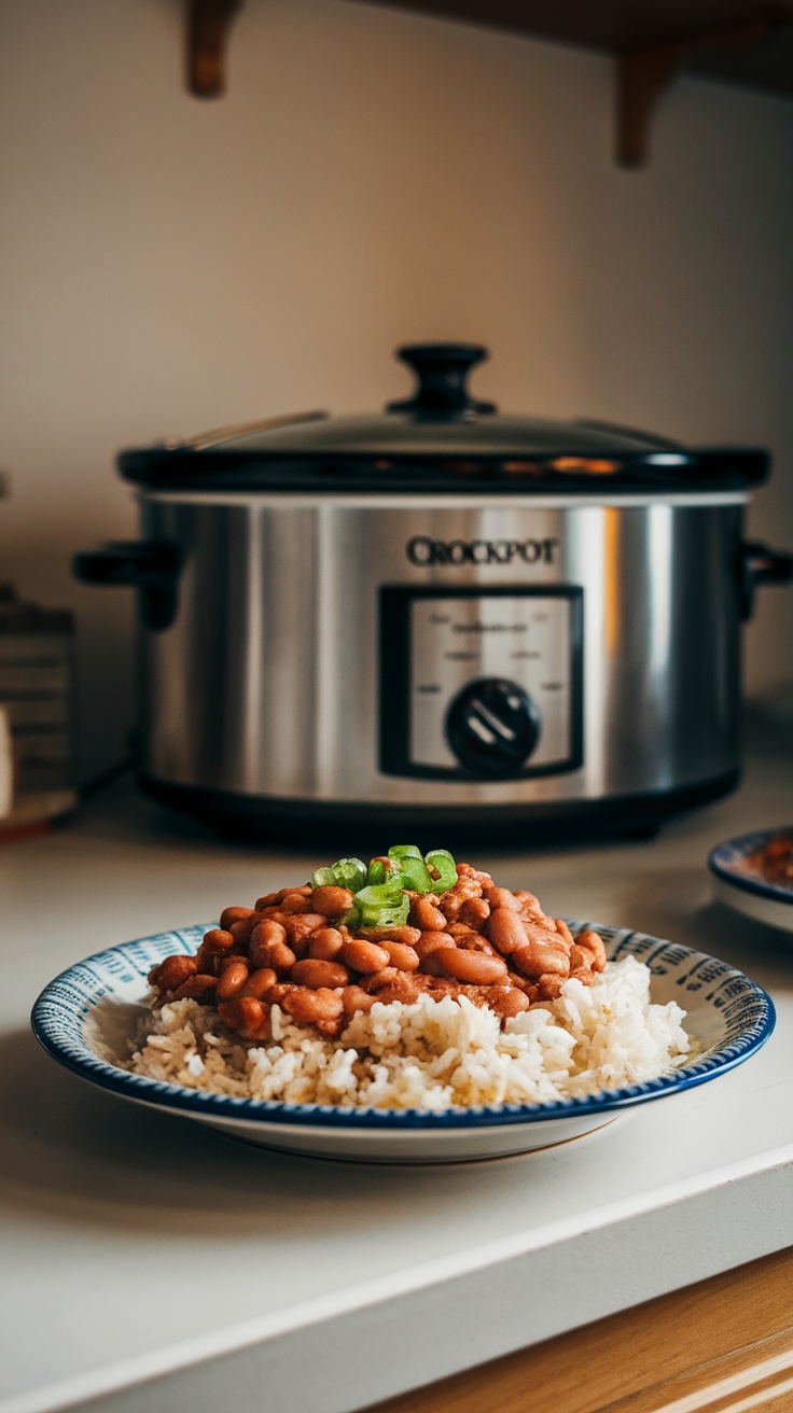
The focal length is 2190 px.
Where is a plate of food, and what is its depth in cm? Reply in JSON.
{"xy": [400, 1015], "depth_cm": 79.1}
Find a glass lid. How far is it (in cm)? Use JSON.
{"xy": [435, 445], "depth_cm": 113.2}
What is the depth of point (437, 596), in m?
1.14
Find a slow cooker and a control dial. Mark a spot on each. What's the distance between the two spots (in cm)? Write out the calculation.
Slow cooker: pixel (439, 621), depth ≈ 113.8 cm
Control dial: pixel (492, 727), depth ≈ 113.3 cm
Difference across the image ≈ 6.1 cm
Depth difference = 113.8 − 113.3 = 0.5 cm
Total distance = √(difference across the image² + depth difference²) = √(6.1² + 0.5²) = 6.1 cm
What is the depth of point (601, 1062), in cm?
79.0
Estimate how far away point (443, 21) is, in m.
1.56
